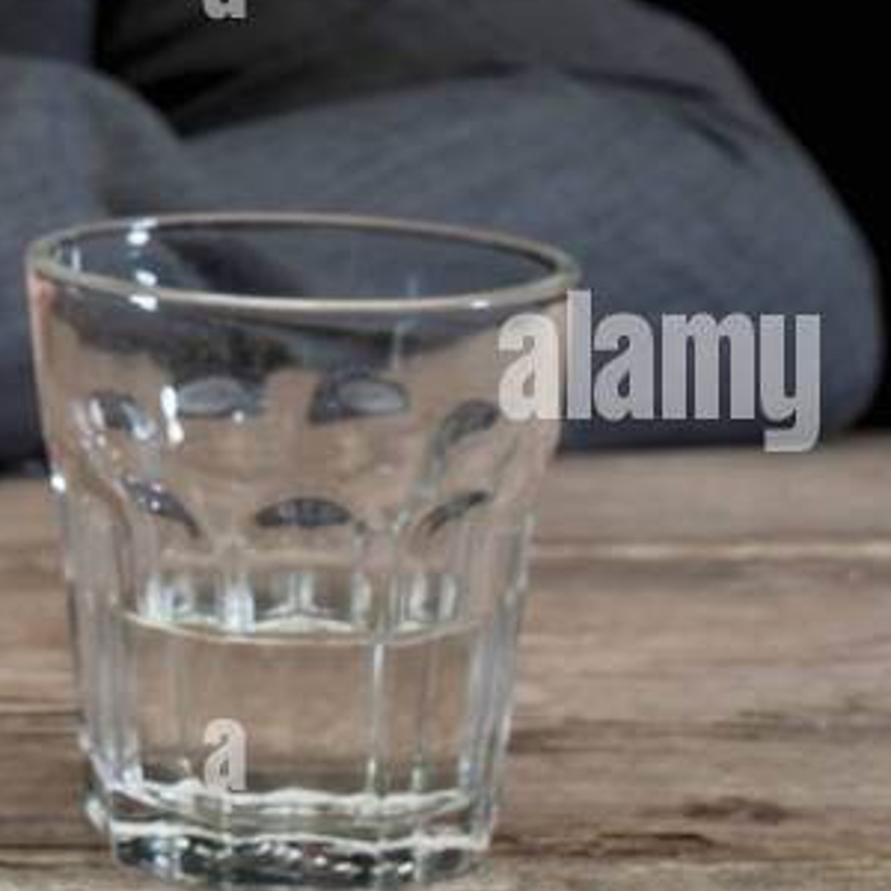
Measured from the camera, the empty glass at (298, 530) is 62.6 cm away.
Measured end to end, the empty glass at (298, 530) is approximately 8.6 cm.
